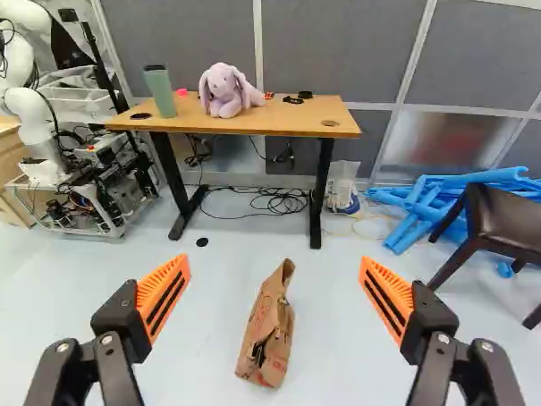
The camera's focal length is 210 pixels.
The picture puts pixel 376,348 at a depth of 2.8 ft.
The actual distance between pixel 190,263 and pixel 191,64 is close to 3.8 ft.
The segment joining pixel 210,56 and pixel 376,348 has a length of 5.6 ft.
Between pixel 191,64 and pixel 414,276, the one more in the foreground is pixel 414,276.
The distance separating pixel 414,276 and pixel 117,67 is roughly 6.9 ft.
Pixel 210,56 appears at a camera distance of 4.2 ft.
